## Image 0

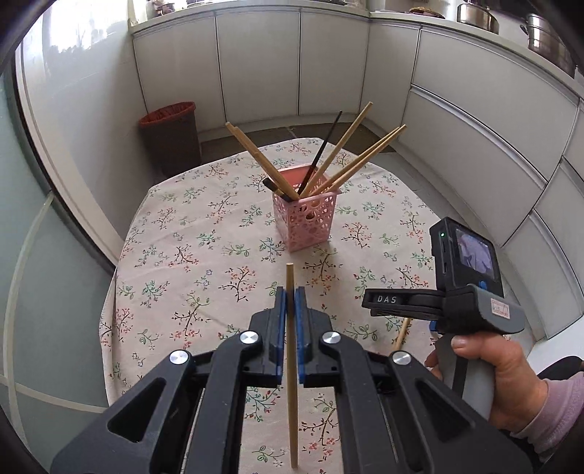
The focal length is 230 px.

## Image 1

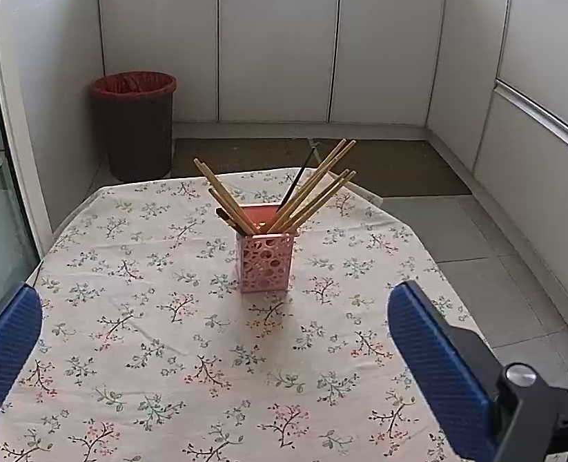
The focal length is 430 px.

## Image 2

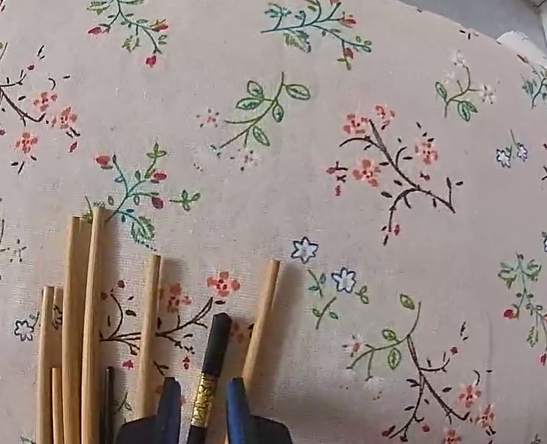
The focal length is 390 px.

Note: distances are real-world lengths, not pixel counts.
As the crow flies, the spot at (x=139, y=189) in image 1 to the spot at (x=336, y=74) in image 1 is 0.939 m.
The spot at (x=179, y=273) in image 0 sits 0.313 m from the camera.
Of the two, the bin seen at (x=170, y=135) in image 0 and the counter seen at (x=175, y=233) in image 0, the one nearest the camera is the counter.
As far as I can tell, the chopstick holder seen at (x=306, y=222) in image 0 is 0.305 m from the camera.
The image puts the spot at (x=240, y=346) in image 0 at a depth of 0.071 m.
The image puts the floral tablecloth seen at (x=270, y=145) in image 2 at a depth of 0.149 m.
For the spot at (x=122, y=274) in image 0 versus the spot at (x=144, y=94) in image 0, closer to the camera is the spot at (x=122, y=274) in image 0.
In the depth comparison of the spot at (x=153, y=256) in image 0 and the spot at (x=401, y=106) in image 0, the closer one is the spot at (x=153, y=256) in image 0.
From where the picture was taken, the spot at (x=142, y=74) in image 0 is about 0.664 m away.
